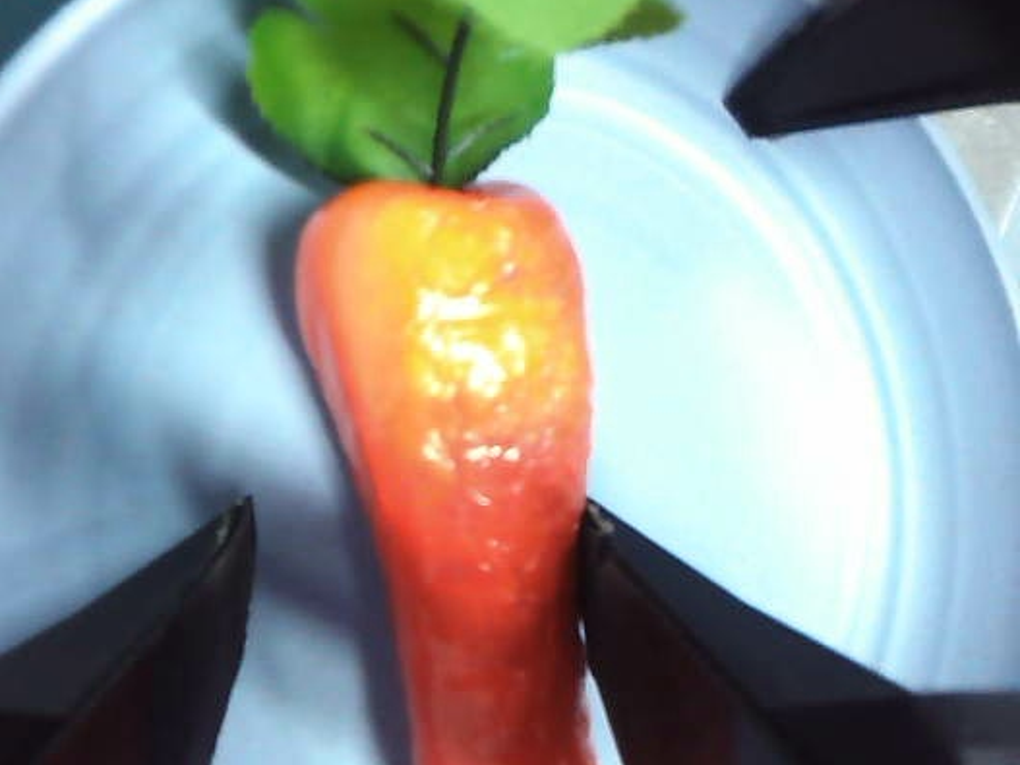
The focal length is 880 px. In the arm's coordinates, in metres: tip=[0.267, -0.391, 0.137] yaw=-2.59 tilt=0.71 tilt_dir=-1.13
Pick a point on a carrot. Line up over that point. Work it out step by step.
Carrot: pixel (457, 411)
Spot straight below the gripper: (414, 529)
Error right in the image ≈ 0.004 m
Error up in the image ≈ 0.013 m
Image right, in the arm's axes = (cos(yaw), sin(yaw)) = (cos(-2.59), sin(-2.59)) = (-0.852, -0.524)
Image up, in the arm's axes = (-sin(yaw), cos(yaw)) = (0.524, -0.852)
Move = error right * image right + error up * image up = 0.004 * (-0.852, -0.524) + 0.013 * (0.524, -0.852) = (0.003, -0.013) m
Goal = tip + move = (0.267, -0.391) + (0.003, -0.013) = (0.270, -0.404) m
Distance to move = sqrt(0.003^2 + (-0.013)^2) = 0.013 m
Lined up before moving (within 0.02 m)? 0.013 < 0.02, so yes
